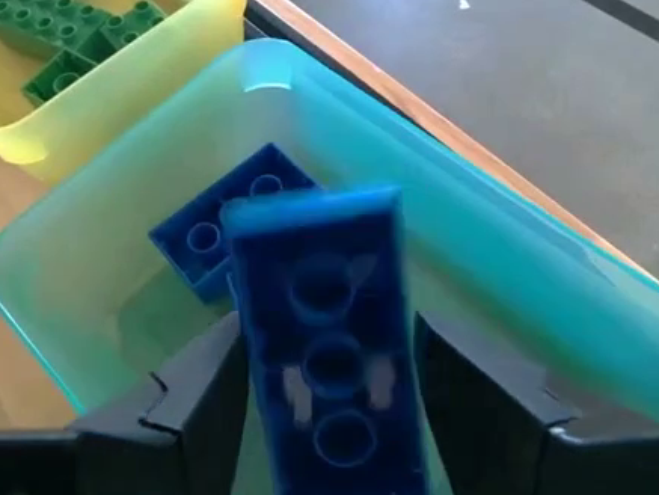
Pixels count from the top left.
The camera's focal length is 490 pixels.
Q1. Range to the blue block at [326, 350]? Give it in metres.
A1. 0.092 metres.

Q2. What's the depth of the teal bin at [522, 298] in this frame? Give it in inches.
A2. 7.1 inches.

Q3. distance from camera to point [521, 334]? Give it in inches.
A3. 7.5 inches.

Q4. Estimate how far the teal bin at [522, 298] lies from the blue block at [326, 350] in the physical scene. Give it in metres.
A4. 0.112 metres.

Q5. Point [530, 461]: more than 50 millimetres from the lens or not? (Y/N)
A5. Y.

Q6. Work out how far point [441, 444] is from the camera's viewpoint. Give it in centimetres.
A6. 9.1 centimetres.

